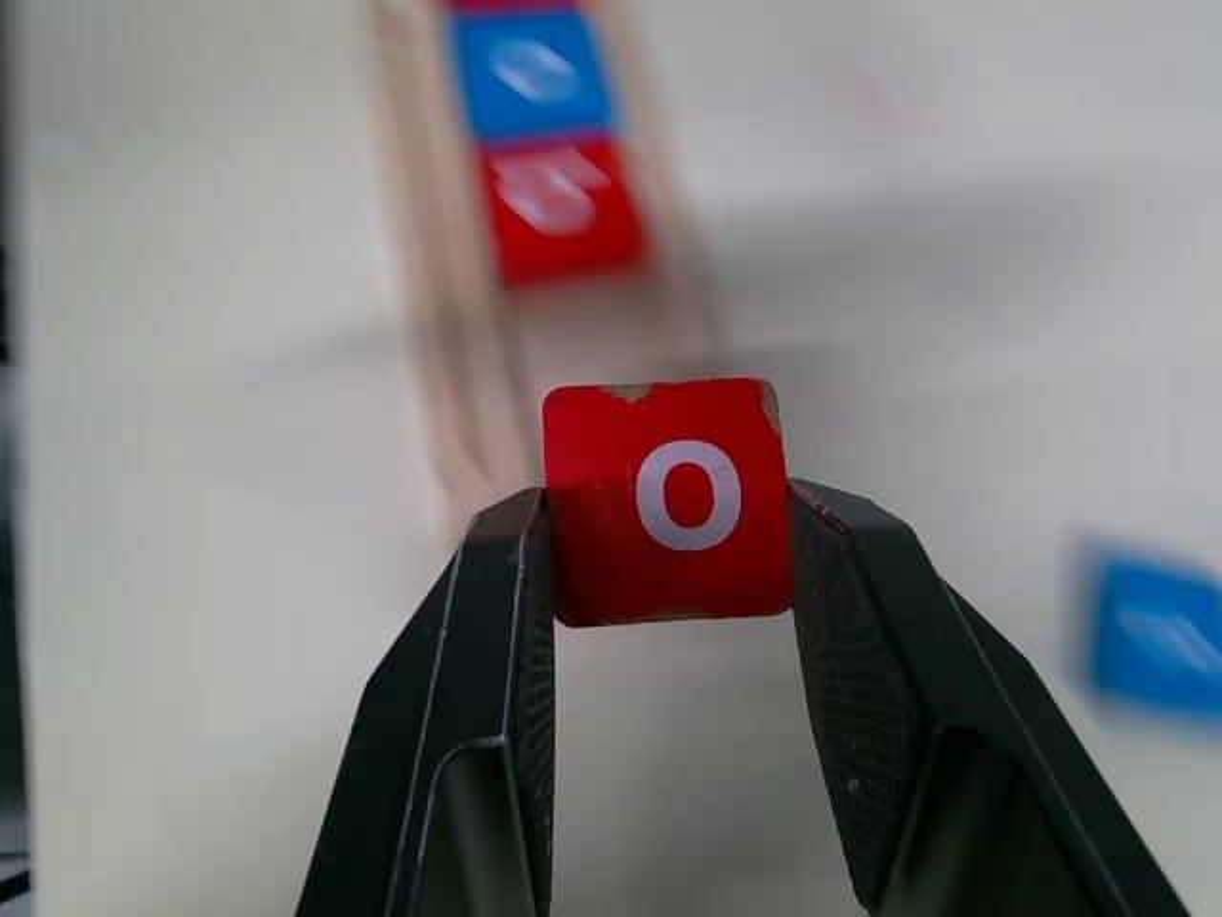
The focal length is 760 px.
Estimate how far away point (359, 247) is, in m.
0.157
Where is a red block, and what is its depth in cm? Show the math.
Position in the image: (669, 488)
Opposite edges: (551, 508), (787, 495)
Span in the image = sqrt((787 - 551)^2 + (508 - 495)^2) = 236 px
Actual span ≈ 3.0 cm
Distance from the camera = focal length * actual span / span in the image = 760 * 3.0 / 236 = 9.7 cm
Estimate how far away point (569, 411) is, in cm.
10.0
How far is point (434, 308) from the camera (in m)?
0.151
